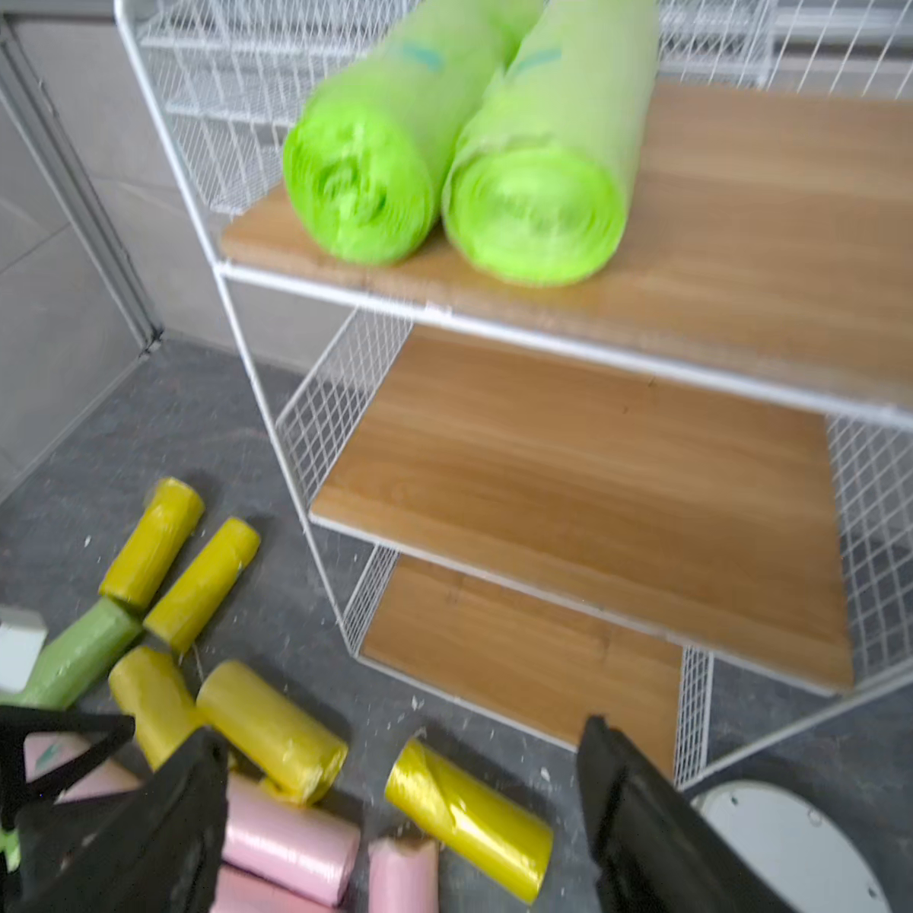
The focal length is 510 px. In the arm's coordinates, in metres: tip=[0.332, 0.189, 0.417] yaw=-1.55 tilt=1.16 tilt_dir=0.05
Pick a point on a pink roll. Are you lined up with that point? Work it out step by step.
Pink roll: at (402, 863)
Spot straight below the gripper: (441, 878)
Offset right in the image ≈ -0.028 m
Offset up in the image ≈ 0.006 m
Image right, in the arm's axes = (cos(yaw), sin(yaw)) = (cos(-1.55), sin(-1.55)) = (0.021, -1.000)
Image up, in the arm's axes = (-sin(yaw), cos(yaw)) = (1.000, 0.021)
Move = offset right × image right + offset up × image up = -0.028 × (0.021, -1.000) + 0.006 × (1.000, 0.021) = (0.005, 0.028) m
Target = tip + move = (0.332, 0.189) + (0.005, 0.028) = (0.337, 0.217) m
Distance to move = √(0.005² + 0.028²) = 0.028 m
Lined up (within 0.02 m)? 0.028 ≥ 0.02, so no
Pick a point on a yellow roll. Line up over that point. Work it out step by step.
Yellow roll: at (462, 812)
Spot straight below the gripper: (441, 878)
Offset right in the image ≈ 0.018 m
Offset up in the image ≈ 0.036 m
Image right, in the arm's axes = (cos(yaw), sin(yaw)) = (cos(-1.55), sin(-1.55)) = (0.021, -1.000)
Image up, in the arm's axes = (-sin(yaw), cos(yaw)) = (1.000, 0.021)
Move = offset right × image right + offset up × image up = 0.018 × (0.021, -1.000) + 0.036 × (1.000, 0.021) = (0.036, -0.017) m
Target = tip + move = (0.332, 0.189) + (0.036, -0.017) = (0.368, 0.172) m
Distance to move = √(0.036² + (-0.017)²) = 0.040 m
Already lined up (within 0.02 m)? 0.040 ≥ 0.02, so no
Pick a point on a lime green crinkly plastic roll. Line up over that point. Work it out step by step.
Lime green crinkly plastic roll: at (371, 141)
Spot straight below the gripper: (441, 878)
Offset right in the image ≈ -0.011 m
Offset up in the image ≈ 0.136 m
Image right, in the arm's axes = (cos(yaw), sin(yaw)) = (cos(-1.55), sin(-1.55)) = (0.021, -1.000)
Image up, in the arm's axes = (-sin(yaw), cos(yaw)) = (1.000, 0.021)
Move = offset right × image right + offset up × image up = -0.011 × (0.021, -1.000) + 0.136 × (1.000, 0.021) = (0.136, 0.014) m
Target = tip + move = (0.332, 0.189) + (0.136, 0.014) = (0.468, 0.203) m
Distance to move = √(0.136² + 0.014²) = 0.137 m
Already lined up (within 0.02 m)? 0.137 ≥ 0.02, so no
